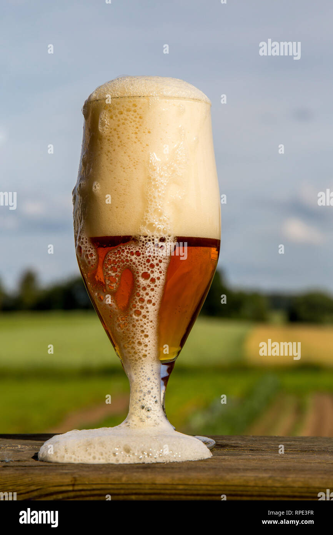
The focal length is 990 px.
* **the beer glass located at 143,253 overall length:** 7.1 inches.
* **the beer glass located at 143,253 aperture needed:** 2.6 inches.
